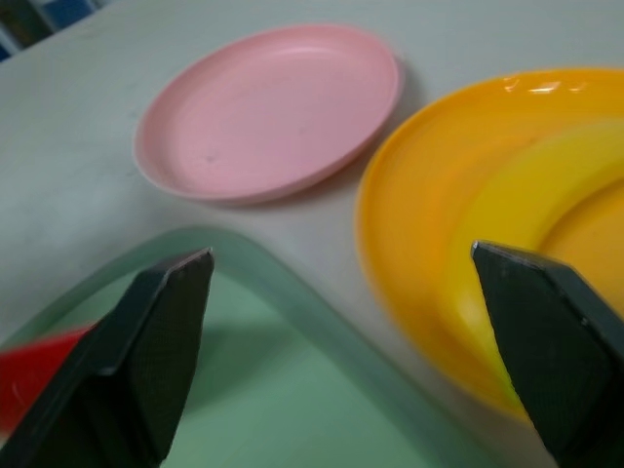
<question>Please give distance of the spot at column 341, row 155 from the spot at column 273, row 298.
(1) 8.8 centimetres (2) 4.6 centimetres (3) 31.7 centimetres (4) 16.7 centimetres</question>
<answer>1</answer>
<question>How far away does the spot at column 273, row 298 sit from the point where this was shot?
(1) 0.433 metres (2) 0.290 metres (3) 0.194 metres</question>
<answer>3</answer>
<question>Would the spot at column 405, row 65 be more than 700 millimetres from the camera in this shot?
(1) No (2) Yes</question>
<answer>1</answer>
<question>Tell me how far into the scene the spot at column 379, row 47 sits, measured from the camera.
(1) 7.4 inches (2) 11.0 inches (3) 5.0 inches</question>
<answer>2</answer>
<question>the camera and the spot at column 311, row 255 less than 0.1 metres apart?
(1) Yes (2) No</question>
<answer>2</answer>
